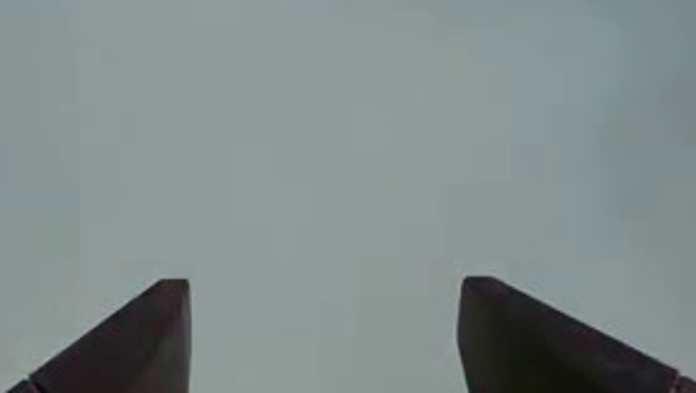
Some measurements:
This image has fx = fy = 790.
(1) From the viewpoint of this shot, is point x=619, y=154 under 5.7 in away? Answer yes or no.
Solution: no
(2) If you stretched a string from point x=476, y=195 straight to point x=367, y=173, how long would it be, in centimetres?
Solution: distance from point x=476, y=195 to point x=367, y=173 is roughly 3.4 cm
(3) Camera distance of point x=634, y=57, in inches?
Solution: Measured from the camera, point x=634, y=57 is 10.4 in away.
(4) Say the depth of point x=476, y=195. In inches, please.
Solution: Point x=476, y=195 is at a depth of 9.7 in.
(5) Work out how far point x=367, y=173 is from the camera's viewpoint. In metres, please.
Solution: Point x=367, y=173 is at a depth of 0.250 m.
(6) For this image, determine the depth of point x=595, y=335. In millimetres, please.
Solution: From the viewpoint of this photo, point x=595, y=335 is 91 mm away.
